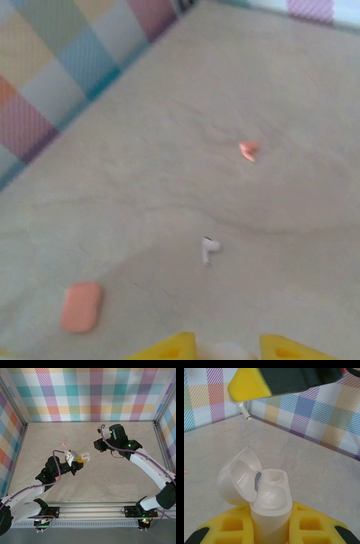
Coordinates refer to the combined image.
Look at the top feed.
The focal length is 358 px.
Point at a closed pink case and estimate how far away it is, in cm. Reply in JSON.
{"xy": [81, 304], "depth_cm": 42.4}
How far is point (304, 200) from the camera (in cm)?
41.6
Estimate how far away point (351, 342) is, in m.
0.33
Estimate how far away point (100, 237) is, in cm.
48.7
